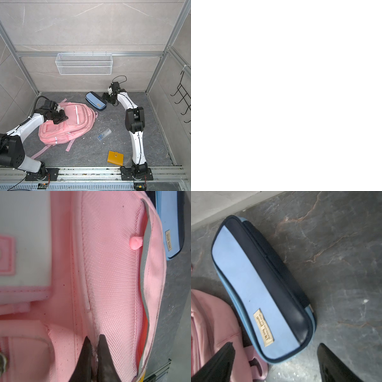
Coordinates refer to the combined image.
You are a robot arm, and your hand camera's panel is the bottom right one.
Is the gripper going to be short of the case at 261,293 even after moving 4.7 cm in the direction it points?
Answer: Yes
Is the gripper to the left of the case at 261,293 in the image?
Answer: No
